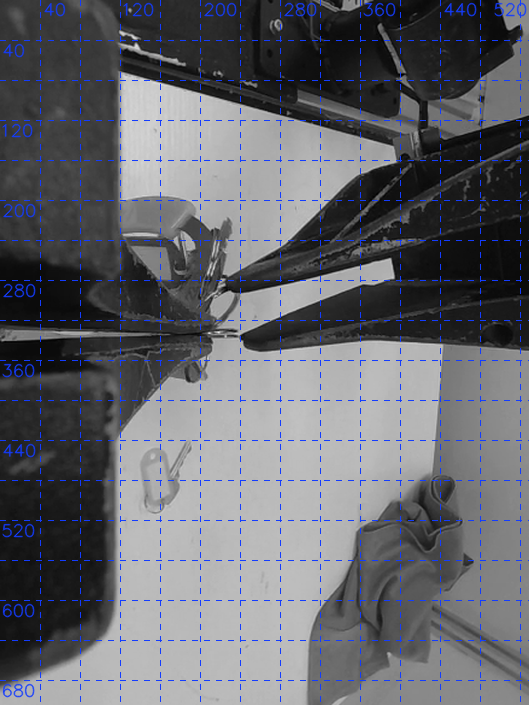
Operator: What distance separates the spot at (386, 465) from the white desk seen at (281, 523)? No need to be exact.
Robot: 182 mm
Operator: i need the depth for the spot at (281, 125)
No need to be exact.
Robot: 405 mm
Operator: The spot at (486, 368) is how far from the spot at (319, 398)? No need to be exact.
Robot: 307 mm
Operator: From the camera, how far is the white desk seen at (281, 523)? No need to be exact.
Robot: 485 mm
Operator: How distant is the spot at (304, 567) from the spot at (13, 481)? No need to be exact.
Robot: 544 mm
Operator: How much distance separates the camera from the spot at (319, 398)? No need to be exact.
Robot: 494 mm
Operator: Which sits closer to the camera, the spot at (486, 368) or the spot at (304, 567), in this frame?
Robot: the spot at (304, 567)
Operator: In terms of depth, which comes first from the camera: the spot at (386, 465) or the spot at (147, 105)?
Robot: the spot at (147, 105)
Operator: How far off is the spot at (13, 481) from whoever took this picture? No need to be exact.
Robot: 30 mm
